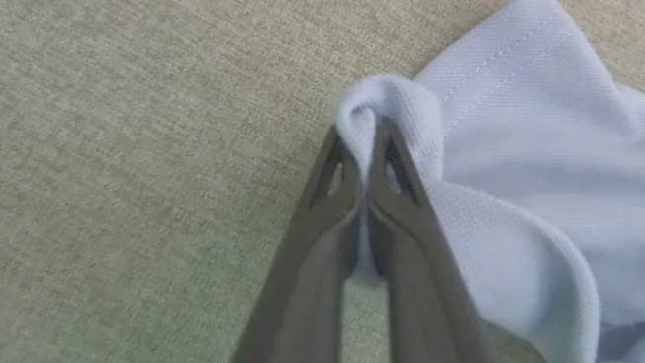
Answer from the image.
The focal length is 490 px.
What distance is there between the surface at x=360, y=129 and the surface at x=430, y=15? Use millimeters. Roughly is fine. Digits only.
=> 70
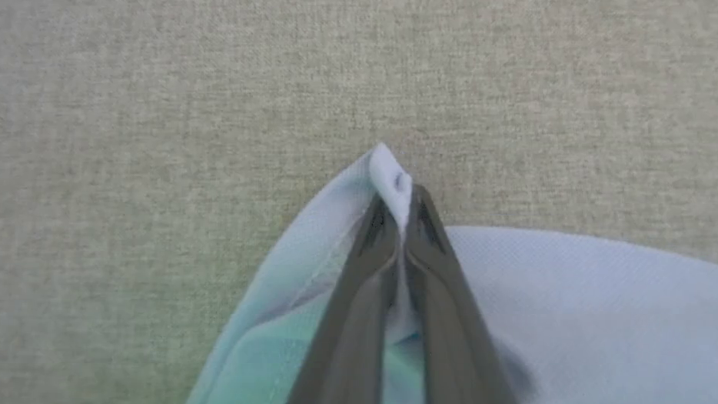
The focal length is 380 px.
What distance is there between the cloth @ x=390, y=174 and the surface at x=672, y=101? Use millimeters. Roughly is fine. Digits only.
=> 81
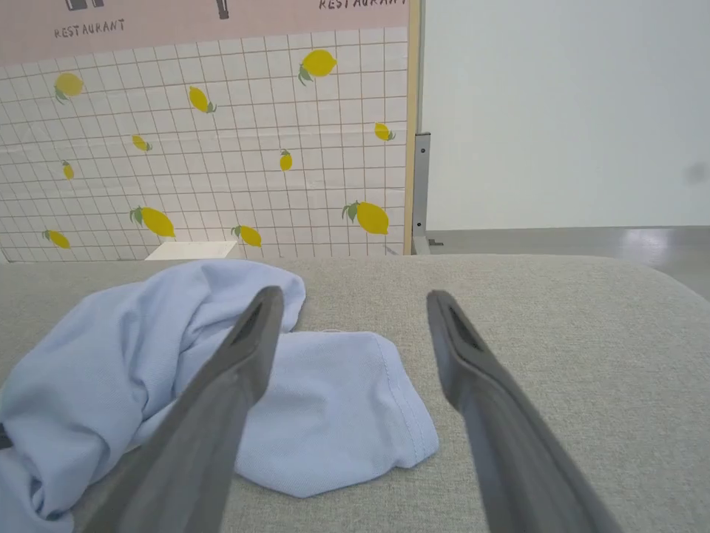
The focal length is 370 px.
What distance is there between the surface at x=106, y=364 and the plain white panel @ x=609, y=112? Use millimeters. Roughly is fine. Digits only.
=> 1208
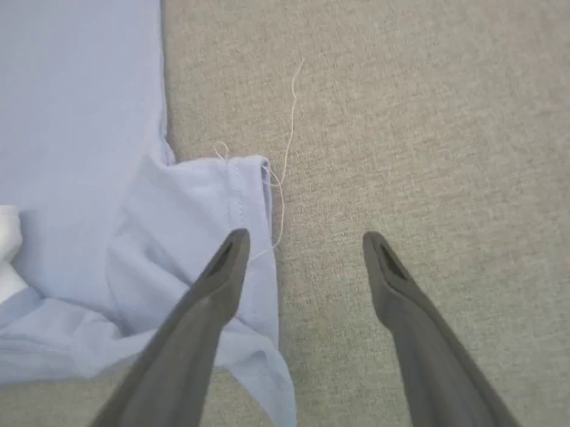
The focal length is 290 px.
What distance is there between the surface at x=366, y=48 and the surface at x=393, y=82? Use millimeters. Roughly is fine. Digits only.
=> 28
